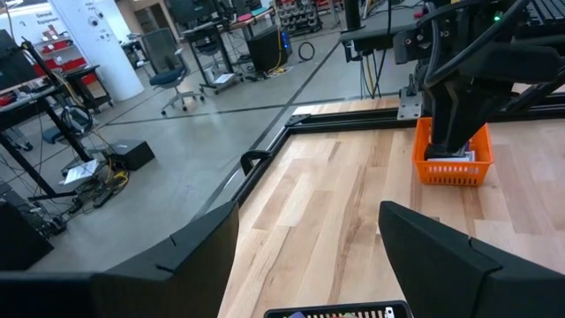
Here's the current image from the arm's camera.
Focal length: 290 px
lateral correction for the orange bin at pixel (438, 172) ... Right
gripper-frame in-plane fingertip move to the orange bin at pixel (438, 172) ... 239 mm right and 119 mm down
